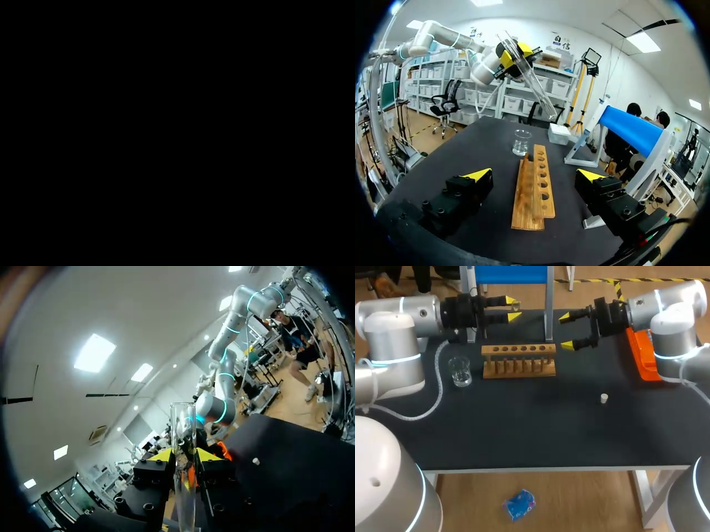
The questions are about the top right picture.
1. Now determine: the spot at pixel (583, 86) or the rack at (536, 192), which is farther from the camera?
The spot at pixel (583, 86).
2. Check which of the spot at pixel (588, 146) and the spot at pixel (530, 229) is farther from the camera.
The spot at pixel (588, 146).
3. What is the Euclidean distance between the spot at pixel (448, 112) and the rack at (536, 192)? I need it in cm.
184 centimetres.
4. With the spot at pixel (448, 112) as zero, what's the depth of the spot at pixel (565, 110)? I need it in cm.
72 centimetres.
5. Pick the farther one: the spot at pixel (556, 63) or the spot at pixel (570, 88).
The spot at pixel (570, 88).
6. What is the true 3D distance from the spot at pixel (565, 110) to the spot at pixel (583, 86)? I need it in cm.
66 centimetres.
